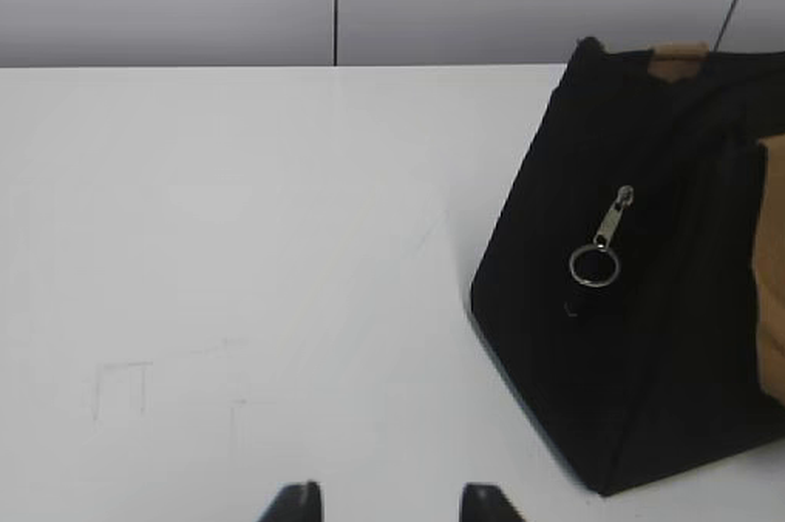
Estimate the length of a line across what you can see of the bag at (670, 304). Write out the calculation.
True size ≈ 20.3 cm
Edge pixels: (670, 47), (670, 474)
Apparent size = 474 - 47 = 427 px
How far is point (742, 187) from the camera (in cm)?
29.1
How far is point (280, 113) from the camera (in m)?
0.64
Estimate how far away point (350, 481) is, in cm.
40.0
